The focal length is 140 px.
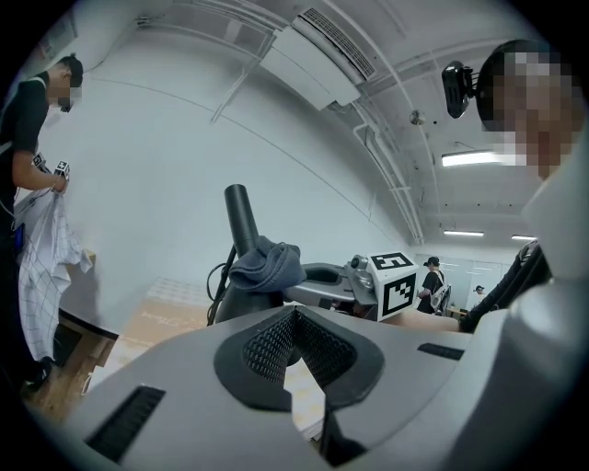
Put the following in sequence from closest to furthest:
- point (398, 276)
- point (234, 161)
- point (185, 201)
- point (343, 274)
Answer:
point (398, 276) → point (343, 274) → point (185, 201) → point (234, 161)

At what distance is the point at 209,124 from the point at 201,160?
366mm

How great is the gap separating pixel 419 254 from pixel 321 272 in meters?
5.888

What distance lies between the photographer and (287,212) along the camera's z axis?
4.601 feet

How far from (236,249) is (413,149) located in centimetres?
356.2

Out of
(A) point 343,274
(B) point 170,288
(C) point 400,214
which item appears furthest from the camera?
(C) point 400,214

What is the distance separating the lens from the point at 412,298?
0.153 m

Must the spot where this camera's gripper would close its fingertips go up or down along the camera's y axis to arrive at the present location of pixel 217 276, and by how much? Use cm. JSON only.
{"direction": "down", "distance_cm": 26.8}

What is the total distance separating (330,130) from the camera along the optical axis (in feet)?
5.739

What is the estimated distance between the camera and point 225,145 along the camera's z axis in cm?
101.2

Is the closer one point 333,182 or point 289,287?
point 289,287

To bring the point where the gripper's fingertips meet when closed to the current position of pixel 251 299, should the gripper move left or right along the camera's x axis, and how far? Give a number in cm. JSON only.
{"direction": "left", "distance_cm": 6.2}

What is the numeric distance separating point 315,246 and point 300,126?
4.910 ft

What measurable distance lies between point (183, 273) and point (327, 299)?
115.7 cm

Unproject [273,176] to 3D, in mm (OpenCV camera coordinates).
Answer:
(-208, -592, 1295)

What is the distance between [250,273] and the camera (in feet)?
0.530

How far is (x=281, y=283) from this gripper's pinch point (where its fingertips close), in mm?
65

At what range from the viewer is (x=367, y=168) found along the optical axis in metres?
2.348

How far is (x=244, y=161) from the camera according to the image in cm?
112.1

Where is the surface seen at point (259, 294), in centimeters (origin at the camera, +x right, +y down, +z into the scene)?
(-4.5, 7.5, 16.7)

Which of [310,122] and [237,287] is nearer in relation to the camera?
[237,287]

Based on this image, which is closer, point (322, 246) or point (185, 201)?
point (185, 201)

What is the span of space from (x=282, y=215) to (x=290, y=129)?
1029 mm

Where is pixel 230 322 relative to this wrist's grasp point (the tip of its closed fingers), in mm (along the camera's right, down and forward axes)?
(-49, 1, -35)

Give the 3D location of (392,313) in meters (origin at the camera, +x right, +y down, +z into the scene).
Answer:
(0.135, 0.107, 0.155)

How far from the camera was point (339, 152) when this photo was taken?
6.075ft

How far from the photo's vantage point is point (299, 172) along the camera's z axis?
57.72 inches
